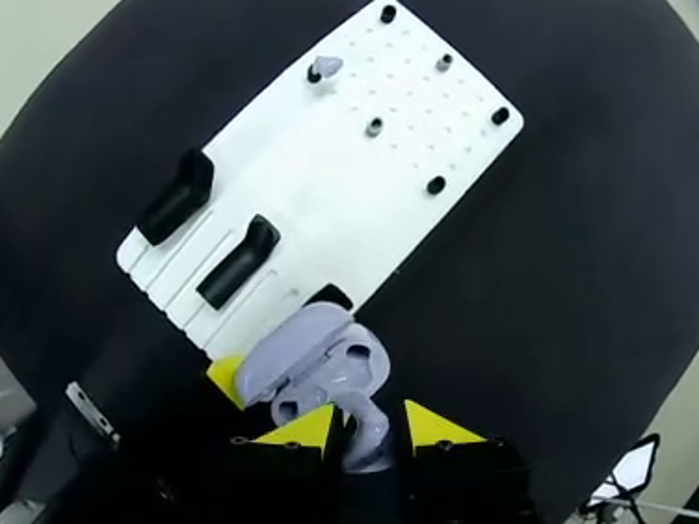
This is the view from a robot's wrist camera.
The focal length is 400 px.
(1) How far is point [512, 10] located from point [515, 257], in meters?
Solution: 0.230
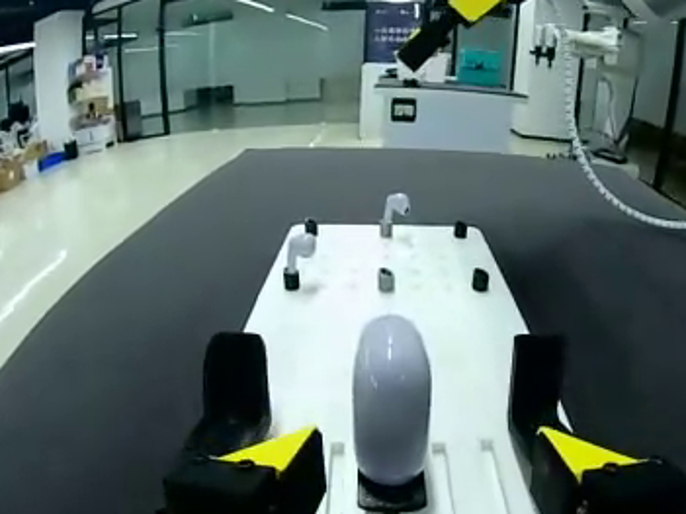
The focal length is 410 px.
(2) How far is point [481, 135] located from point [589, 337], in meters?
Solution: 2.258
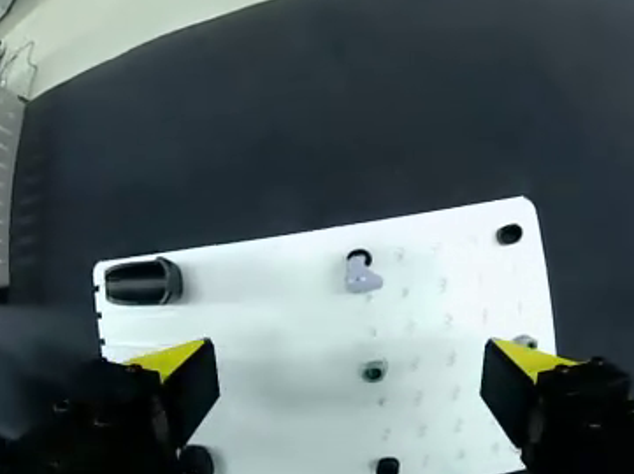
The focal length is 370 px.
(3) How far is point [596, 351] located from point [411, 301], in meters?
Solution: 0.115
